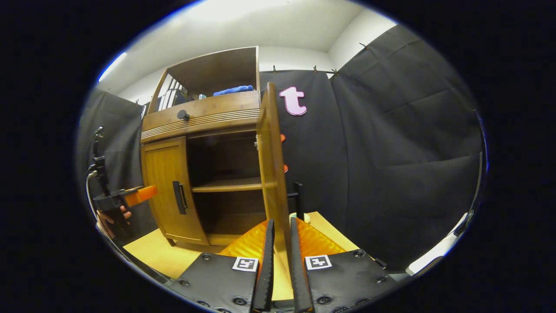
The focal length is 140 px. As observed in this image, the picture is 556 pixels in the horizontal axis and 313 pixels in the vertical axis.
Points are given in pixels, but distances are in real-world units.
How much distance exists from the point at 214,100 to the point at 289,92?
0.808 meters

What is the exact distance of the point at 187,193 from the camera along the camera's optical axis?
0.452 metres

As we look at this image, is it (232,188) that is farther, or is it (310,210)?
(310,210)

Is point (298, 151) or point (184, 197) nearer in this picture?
point (184, 197)

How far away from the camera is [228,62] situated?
64.0cm

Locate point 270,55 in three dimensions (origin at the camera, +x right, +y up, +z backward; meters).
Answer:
(-0.095, 1.395, -1.206)

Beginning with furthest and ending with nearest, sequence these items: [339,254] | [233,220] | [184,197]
[233,220], [184,197], [339,254]

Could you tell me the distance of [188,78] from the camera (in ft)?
2.236

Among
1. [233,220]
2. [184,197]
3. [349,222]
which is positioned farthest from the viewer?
[349,222]

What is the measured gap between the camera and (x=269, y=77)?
1.118 metres

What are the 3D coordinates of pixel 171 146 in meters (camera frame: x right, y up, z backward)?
(-0.438, 0.061, -0.444)

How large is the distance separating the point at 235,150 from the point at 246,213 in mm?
487

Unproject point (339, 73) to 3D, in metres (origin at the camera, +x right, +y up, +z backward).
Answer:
(0.629, 1.028, -1.089)

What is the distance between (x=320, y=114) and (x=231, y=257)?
1218 mm

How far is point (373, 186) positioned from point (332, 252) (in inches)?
39.50

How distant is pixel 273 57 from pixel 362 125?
1313 millimetres

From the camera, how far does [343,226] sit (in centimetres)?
104.6

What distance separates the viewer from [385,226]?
66.5 centimetres

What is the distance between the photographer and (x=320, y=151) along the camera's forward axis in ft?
3.545

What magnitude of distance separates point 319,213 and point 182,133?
1.137 metres

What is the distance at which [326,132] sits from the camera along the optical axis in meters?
1.092

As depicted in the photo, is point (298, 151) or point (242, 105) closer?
point (242, 105)

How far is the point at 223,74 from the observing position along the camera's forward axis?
73.7cm
